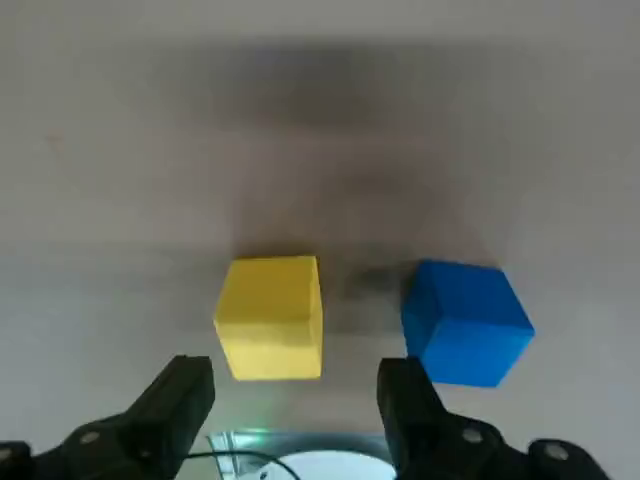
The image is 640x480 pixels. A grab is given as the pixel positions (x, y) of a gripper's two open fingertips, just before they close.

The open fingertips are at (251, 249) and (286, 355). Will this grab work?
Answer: Yes

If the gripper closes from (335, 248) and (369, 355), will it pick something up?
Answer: No

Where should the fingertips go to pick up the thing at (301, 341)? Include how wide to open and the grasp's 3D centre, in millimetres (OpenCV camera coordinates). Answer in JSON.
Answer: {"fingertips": [[197, 265], [351, 299]], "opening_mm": 84, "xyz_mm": [-25, 21, 206]}

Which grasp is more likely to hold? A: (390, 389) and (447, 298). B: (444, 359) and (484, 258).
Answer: B

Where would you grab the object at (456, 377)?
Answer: [[378, 319], [541, 287]]

